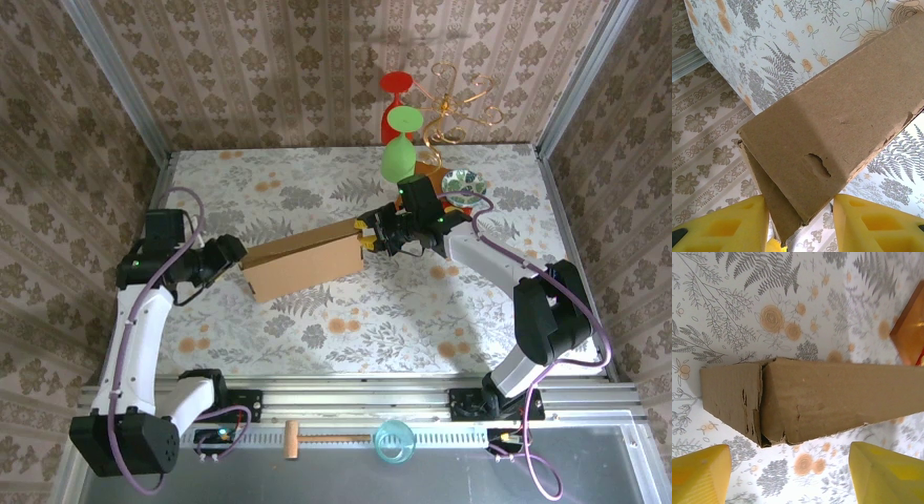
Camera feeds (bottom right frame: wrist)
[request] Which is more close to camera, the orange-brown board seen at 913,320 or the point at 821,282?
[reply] Going with the point at 821,282.
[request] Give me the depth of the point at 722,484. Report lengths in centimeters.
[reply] It's roughly 8.2 centimeters from the lens.
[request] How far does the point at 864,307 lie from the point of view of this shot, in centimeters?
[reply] 42.8 centimeters from the camera.
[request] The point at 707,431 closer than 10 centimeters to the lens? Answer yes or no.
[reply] No
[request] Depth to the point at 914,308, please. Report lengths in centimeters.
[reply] Somewhere near 51.5 centimeters.
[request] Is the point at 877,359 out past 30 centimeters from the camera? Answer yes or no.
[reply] Yes
